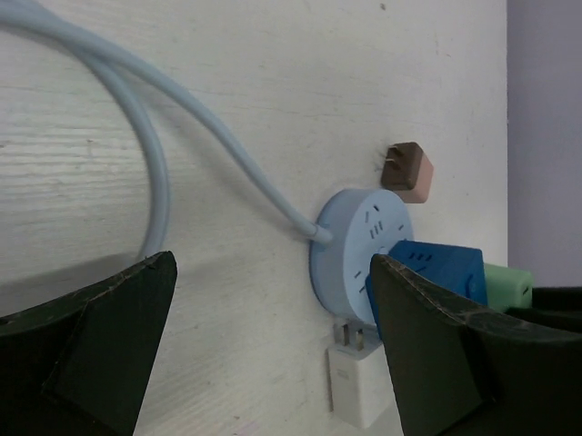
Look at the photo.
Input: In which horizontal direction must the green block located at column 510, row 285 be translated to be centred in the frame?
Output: left
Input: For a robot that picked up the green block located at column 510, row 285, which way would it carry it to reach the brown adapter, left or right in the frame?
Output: left
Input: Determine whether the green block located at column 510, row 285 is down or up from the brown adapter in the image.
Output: down
